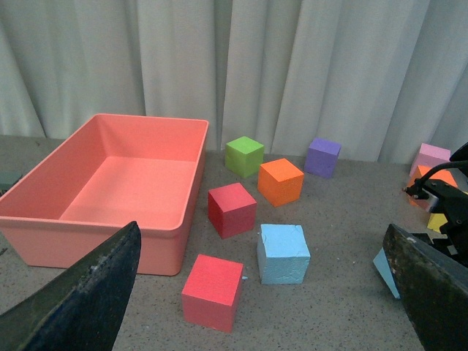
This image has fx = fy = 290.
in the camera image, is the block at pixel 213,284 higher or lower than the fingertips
In the camera image, the block at pixel 213,284 appears lower than the fingertips.
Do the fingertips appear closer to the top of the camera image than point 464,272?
Yes.
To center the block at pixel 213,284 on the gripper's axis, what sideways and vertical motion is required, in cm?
It's 3.3 centimetres to the left and 20.9 centimetres down in the gripper's frame.
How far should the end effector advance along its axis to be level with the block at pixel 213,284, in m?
The block at pixel 213,284: 0.154 metres.
